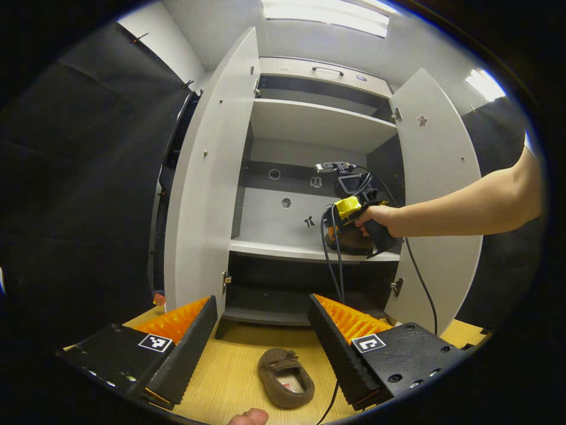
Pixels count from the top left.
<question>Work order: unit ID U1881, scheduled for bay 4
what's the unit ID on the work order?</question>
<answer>The unit ID is U1881.</answer>
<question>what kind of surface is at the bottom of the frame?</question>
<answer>Light wood-look surface</answer>
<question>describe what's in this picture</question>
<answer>A wide-angle view past two gripper jaws shows an open cabinet with shelves, a brown shoe in front of it, and a person's arm reaching in from the right holding a cabled device.</answer>
<question>Please tell me the depth of the white shoe cabinet at x=312, y=124 as seen from the camera. Reply in plain English.</question>
<answer>The range from the camera to the white shoe cabinet at x=312, y=124 is 54.3 centimeters.</answer>
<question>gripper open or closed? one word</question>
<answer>Open</answer>
